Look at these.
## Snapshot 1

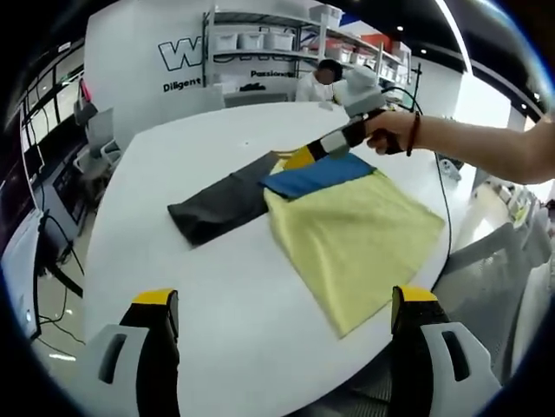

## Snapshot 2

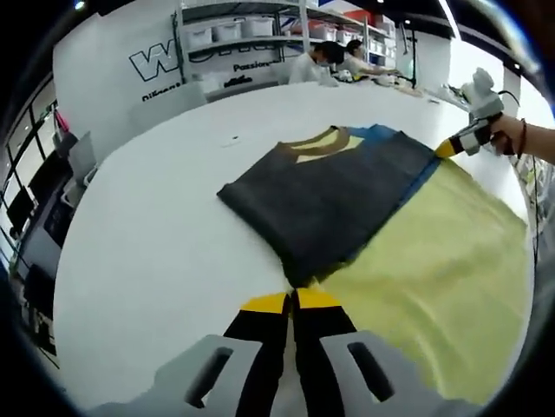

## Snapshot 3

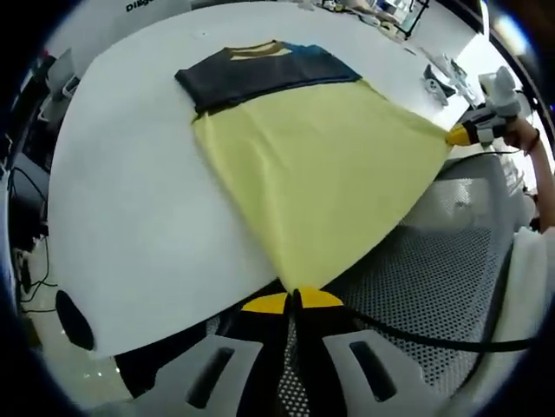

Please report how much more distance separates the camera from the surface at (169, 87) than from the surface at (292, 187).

The surface at (169, 87) is 29 millimetres farther back.

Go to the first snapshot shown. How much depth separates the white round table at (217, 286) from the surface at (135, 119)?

Approximately 1346 millimetres.

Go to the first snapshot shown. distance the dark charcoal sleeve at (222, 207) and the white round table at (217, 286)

Around 153 millimetres, point to point.

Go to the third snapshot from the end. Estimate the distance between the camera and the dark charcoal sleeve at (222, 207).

Depth: 324 millimetres.

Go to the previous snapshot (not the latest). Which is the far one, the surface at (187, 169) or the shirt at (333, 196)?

The surface at (187, 169) is further away.

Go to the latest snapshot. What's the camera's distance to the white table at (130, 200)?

About 164 millimetres from the camera.

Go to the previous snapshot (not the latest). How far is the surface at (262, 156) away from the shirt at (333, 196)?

About 130 millimetres.

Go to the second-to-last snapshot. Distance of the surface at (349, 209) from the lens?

It's 163 millimetres away.

